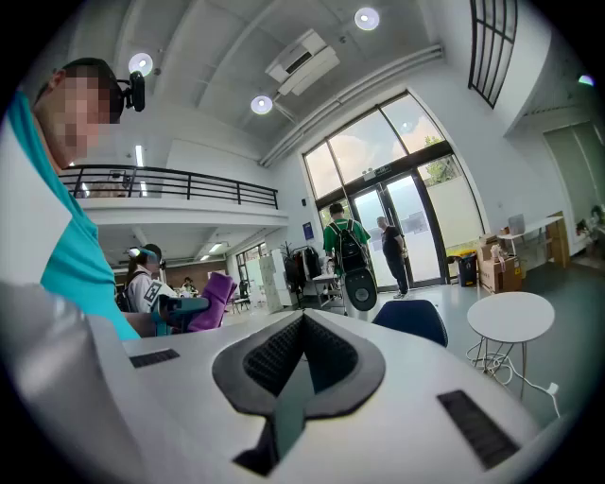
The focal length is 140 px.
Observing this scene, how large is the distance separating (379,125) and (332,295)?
4154 mm

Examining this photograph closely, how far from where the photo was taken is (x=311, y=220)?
141.18 inches

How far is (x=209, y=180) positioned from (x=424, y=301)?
402.4 centimetres

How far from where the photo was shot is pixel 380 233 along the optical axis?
114.44 inches

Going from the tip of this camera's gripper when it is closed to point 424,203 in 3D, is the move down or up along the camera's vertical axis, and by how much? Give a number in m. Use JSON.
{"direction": "up", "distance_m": 0.765}

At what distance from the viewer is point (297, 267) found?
3247 millimetres

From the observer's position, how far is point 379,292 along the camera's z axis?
2.917 metres

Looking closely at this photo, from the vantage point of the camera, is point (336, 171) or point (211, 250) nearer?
point (336, 171)

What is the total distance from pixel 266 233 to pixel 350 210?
9.111 ft

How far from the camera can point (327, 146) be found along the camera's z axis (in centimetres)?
348.6

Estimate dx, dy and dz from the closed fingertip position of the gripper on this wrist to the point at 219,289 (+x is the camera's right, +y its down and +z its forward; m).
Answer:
(-0.189, 0.060, 0.178)

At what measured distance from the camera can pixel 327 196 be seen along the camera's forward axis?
3.556 meters

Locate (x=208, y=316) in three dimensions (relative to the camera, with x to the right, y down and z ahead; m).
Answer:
(-0.205, 0.161, 0.243)

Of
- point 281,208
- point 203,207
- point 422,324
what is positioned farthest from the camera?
point 281,208

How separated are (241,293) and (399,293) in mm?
5515

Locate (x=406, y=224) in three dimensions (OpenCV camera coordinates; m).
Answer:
(2.051, -0.316, 2.564)

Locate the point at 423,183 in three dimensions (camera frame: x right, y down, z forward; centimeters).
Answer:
(233.9, -111.4, 223.7)

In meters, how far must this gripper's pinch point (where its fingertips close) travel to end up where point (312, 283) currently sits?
3.464

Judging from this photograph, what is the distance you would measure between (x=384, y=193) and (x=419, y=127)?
1.771 m

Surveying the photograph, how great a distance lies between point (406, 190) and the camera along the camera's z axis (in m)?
2.505

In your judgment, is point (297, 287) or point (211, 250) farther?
point (211, 250)

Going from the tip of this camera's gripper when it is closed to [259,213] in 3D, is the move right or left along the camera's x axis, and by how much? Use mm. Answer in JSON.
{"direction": "left", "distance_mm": 1157}

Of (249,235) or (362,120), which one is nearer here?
(362,120)

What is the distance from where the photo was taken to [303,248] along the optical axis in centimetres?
369.0

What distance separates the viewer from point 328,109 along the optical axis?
8.829 ft

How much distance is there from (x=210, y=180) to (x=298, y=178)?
2.250 metres

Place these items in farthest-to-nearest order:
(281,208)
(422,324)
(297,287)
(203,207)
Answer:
(281,208), (297,287), (203,207), (422,324)
